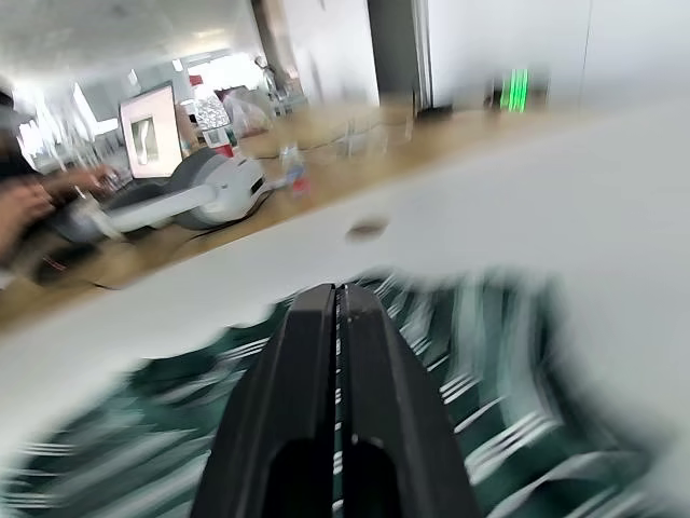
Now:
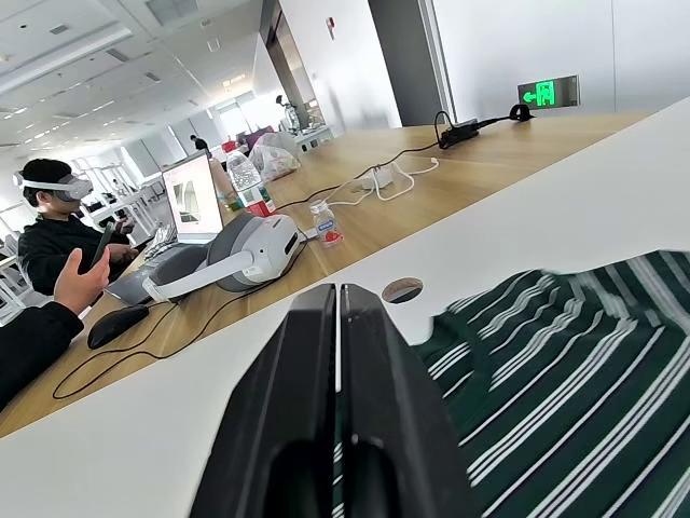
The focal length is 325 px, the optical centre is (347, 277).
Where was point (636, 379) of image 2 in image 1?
moved
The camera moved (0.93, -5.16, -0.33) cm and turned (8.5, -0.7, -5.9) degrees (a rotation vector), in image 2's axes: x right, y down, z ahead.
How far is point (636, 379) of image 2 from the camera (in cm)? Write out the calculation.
Match in image 1: it moved, so can't triangulate
Estimated depth ≈ 20.6 cm
